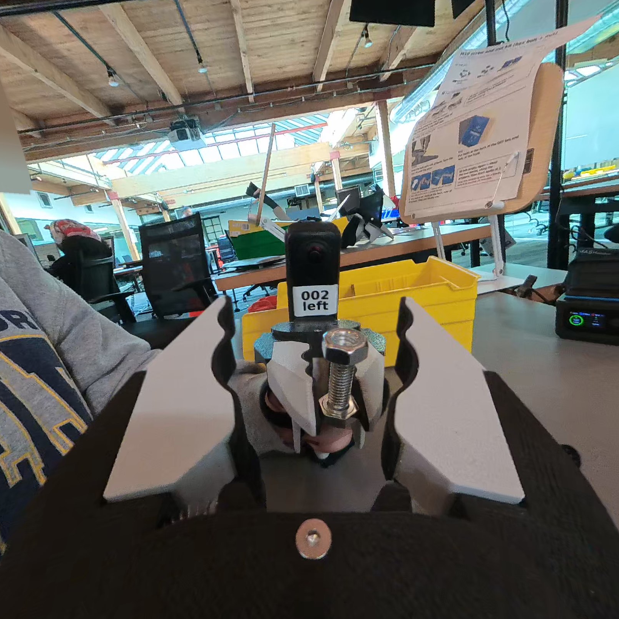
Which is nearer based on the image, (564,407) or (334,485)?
(334,485)

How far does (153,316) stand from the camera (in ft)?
14.656

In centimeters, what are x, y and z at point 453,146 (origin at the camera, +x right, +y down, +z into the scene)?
(30.7, -34.2, 66.7)

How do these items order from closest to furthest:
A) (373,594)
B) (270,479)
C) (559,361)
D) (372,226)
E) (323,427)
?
1. (373,594)
2. (323,427)
3. (270,479)
4. (559,361)
5. (372,226)

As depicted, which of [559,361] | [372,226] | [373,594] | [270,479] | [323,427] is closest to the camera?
[373,594]

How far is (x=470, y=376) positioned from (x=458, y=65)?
97.0 cm

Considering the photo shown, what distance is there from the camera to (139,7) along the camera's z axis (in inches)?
137.02

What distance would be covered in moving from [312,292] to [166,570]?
0.758 feet

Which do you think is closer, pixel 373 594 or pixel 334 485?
pixel 373 594

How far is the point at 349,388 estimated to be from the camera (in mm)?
128

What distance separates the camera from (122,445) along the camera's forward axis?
0.069 metres

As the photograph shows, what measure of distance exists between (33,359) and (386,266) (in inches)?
18.95

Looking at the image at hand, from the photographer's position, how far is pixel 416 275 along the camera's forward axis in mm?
545

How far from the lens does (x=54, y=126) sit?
499.0cm

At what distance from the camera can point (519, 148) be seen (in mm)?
551

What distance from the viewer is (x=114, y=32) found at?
12.319 feet

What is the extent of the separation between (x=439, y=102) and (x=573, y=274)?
1.952 feet

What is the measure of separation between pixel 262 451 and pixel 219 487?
232 mm

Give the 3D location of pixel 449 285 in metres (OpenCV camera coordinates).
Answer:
(0.158, -0.025, 0.345)

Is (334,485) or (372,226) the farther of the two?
(372,226)

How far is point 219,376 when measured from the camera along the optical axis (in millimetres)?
95

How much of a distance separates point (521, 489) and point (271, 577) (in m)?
0.050

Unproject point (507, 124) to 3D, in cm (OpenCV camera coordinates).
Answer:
(36.0, -33.1, 56.7)
